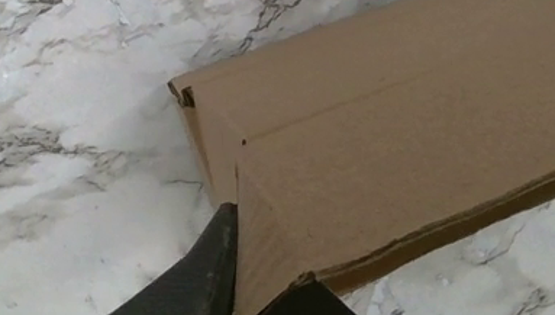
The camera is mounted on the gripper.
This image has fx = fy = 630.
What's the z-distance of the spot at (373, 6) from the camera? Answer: 11.1 inches.
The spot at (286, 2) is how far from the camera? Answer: 10.7 inches.
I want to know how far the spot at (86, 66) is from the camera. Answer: 10.1 inches.
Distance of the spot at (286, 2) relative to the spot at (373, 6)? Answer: 1.6 inches.
